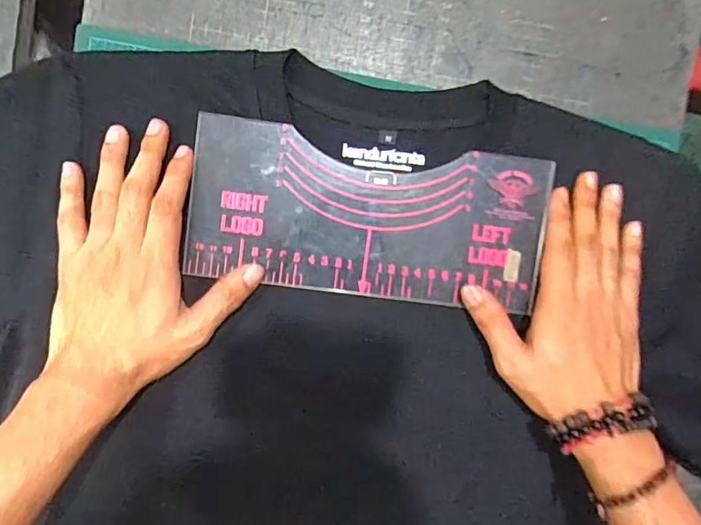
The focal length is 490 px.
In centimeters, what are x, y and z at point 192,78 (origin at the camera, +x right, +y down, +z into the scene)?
(-11.0, -12.8, 33.8)

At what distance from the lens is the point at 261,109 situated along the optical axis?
34.4cm

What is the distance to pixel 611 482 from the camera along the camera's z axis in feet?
1.013

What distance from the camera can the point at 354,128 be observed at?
354mm

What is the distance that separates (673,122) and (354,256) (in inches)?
10.46

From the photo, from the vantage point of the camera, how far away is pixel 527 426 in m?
0.379

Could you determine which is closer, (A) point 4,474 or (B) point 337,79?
(A) point 4,474

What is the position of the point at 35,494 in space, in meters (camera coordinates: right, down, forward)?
(-0.179, 0.132, 0.276)

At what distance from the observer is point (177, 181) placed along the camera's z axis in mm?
328

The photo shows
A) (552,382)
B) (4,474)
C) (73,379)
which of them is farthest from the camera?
(552,382)

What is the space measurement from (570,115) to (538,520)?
0.317m

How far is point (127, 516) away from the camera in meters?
0.367

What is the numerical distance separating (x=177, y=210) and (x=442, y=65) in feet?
0.711

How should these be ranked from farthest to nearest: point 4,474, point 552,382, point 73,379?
1. point 552,382
2. point 73,379
3. point 4,474

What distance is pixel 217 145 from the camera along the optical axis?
342mm

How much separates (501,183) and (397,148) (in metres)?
0.080

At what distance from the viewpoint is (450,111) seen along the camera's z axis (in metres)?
0.354

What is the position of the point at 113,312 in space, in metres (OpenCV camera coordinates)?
(-0.151, 0.032, 0.311)

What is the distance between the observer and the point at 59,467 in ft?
0.940

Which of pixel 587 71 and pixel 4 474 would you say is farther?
pixel 587 71

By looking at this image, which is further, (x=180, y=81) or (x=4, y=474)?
(x=180, y=81)

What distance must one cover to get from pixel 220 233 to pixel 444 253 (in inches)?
6.39

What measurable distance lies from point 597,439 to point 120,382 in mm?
311
